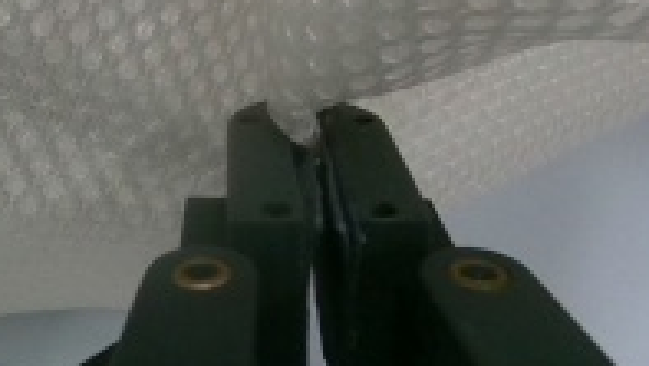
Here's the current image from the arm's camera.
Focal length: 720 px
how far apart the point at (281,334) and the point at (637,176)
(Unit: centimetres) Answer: About 18.1 centimetres apart.
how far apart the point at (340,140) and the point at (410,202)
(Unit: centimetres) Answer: About 2.0 centimetres apart.
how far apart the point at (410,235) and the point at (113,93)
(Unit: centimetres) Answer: About 6.0 centimetres apart.
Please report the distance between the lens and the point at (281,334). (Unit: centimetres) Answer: 8.2 centimetres, roughly.
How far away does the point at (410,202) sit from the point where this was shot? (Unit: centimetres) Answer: 8.4 centimetres or so.
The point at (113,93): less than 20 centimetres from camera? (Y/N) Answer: Y
